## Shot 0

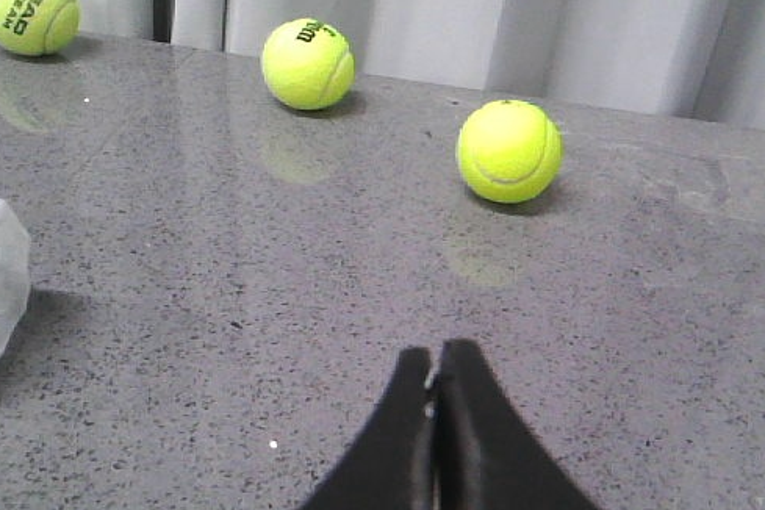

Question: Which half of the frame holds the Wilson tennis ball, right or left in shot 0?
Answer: right

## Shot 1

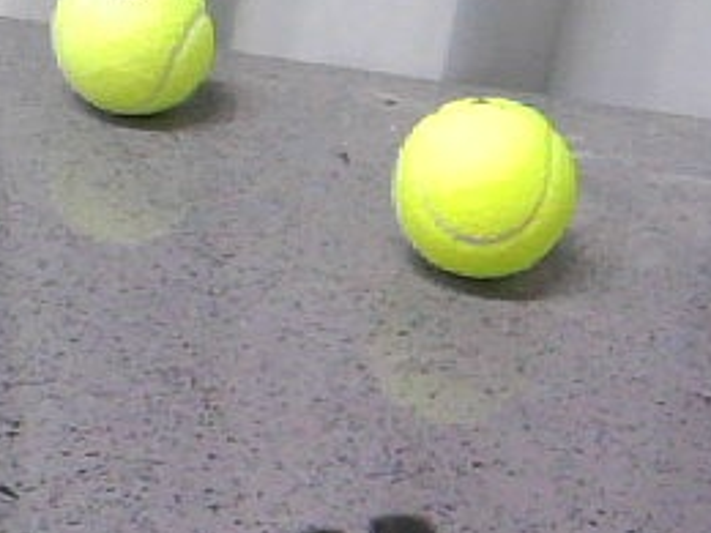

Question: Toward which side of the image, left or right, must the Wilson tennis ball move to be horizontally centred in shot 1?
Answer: left

